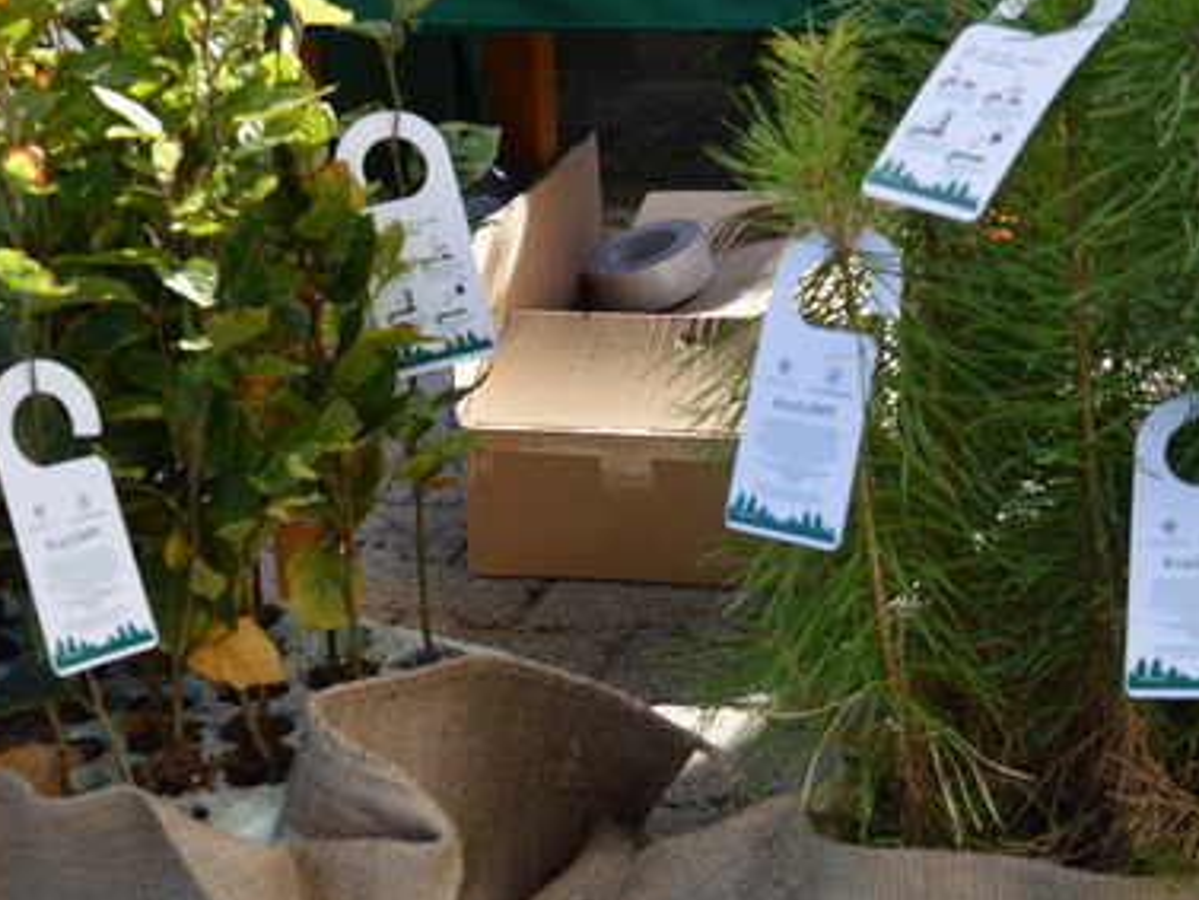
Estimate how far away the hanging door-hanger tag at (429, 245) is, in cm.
192.6
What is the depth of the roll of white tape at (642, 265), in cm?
316.6
